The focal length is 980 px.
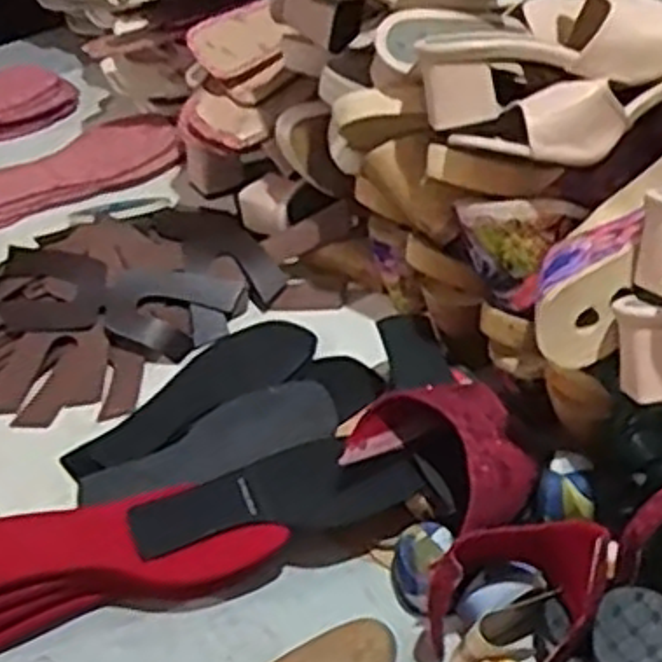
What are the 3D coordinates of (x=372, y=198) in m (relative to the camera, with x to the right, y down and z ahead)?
(0.037, -0.112, 0.841)

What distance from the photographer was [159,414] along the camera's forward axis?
0.82m

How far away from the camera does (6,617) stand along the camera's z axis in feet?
2.23

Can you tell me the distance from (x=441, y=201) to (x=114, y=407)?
1.067ft

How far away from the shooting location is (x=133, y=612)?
70.7cm

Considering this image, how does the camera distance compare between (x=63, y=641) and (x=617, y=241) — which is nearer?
(x=617, y=241)

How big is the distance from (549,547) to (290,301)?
39.4cm

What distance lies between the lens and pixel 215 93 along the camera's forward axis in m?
0.94

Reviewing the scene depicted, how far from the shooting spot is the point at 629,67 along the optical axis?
0.68 m

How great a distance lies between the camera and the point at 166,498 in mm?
720

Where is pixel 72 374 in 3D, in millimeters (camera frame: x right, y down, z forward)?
(-221, 39, 872)

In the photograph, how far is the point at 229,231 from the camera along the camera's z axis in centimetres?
98.0

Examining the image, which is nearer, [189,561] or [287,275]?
[189,561]

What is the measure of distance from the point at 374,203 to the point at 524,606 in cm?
37.0

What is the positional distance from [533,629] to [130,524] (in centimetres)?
29.4

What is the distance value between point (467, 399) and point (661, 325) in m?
0.17

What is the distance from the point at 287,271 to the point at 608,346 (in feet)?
1.33

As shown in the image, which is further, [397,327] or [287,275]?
[287,275]

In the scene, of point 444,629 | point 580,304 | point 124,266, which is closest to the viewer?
point 580,304

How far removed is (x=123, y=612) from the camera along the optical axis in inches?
27.84

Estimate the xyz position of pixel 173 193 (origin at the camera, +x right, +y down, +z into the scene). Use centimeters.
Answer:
(-16.2, -14.3, 106.3)

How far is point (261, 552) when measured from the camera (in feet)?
2.25

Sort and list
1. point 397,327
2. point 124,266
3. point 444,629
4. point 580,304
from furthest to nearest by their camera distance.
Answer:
point 124,266 → point 397,327 → point 444,629 → point 580,304
